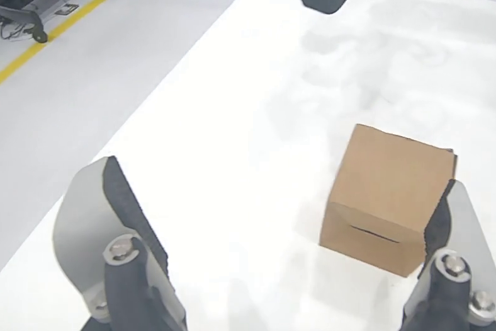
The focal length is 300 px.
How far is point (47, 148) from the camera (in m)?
1.159
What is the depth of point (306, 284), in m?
0.251
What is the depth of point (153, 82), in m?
1.375
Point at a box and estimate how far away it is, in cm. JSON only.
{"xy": [392, 181], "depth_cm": 21.6}
